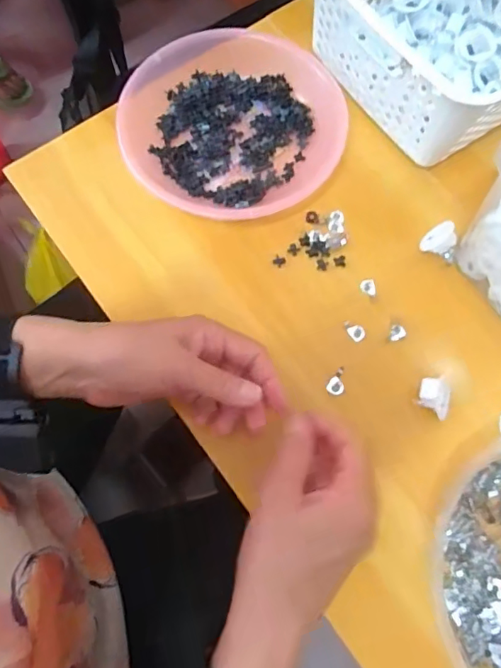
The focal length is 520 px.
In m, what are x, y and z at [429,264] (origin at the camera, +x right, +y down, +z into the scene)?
(0.150, -0.065, 0.427)

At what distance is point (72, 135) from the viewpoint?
448mm

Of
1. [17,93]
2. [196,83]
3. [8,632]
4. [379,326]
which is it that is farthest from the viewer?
[17,93]

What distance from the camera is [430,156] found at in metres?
0.433

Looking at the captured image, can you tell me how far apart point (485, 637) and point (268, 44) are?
48.7 cm

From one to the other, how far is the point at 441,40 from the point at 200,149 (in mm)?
260

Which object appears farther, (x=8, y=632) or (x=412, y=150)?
(x=412, y=150)

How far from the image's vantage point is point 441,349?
0.411 meters

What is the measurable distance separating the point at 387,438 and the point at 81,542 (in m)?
0.242

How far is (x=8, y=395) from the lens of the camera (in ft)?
1.113

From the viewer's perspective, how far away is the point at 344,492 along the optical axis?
0.313 metres

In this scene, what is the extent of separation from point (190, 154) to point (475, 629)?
41.1cm

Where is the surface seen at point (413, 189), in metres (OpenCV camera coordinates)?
(0.146, -0.135, 0.447)

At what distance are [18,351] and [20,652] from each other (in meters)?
0.157

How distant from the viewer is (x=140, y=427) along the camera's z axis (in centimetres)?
84.8

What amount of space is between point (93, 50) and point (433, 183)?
417 millimetres

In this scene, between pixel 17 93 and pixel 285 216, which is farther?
pixel 17 93

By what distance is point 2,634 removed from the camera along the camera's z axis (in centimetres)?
29.2

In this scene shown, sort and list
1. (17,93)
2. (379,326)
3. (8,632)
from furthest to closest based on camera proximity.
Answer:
(17,93), (379,326), (8,632)

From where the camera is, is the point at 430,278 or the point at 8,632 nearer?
the point at 8,632

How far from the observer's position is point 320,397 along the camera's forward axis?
0.403 m

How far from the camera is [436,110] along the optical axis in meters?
0.373

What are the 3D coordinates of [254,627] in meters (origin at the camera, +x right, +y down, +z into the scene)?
(0.003, 0.145, 0.291)
